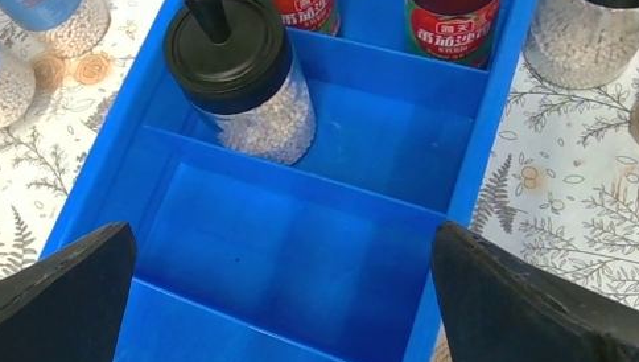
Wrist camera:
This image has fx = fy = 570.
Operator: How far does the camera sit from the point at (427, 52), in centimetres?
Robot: 33.1 cm
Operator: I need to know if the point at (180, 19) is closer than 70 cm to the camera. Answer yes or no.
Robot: yes
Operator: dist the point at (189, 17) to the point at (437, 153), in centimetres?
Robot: 17.0 cm
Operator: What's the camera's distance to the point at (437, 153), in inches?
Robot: 14.0 in
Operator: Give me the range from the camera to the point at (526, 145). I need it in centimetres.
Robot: 35.5 cm
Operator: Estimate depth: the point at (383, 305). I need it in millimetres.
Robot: 333 mm
